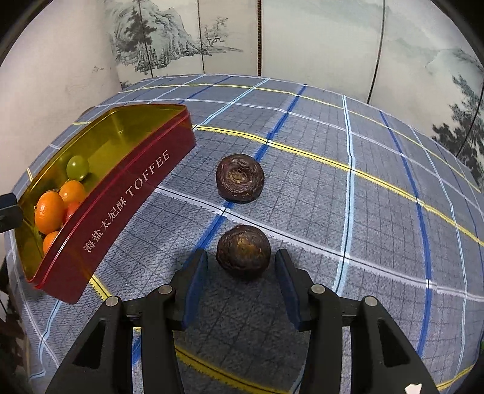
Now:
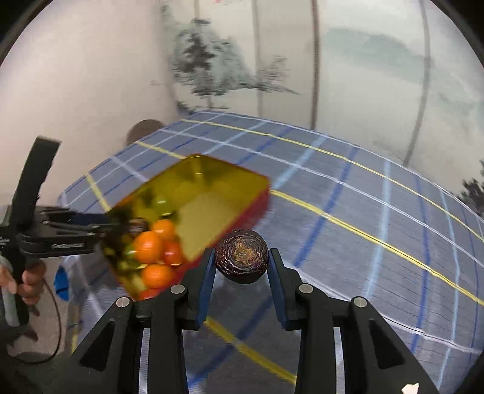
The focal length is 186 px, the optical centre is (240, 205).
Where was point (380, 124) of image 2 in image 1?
[333, 71]
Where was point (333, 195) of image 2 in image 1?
[277, 123]
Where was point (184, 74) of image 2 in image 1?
[127, 53]
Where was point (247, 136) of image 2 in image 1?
[181, 89]
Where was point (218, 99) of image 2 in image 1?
[161, 71]
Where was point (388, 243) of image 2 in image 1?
[361, 170]
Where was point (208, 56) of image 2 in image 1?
[149, 30]
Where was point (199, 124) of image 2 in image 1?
[133, 91]
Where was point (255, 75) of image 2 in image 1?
[197, 40]
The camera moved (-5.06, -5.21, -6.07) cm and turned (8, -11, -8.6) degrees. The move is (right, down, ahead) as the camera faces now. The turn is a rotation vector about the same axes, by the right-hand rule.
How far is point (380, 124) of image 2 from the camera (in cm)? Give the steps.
Same point in image 1: (333, 71)
Lens distortion: too large to triangulate
Estimated depth ≈ 57.5 cm
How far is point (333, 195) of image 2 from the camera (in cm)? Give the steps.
Same point in image 1: (277, 123)
Lens distortion: too large to triangulate
Estimated depth ≈ 30.3 cm
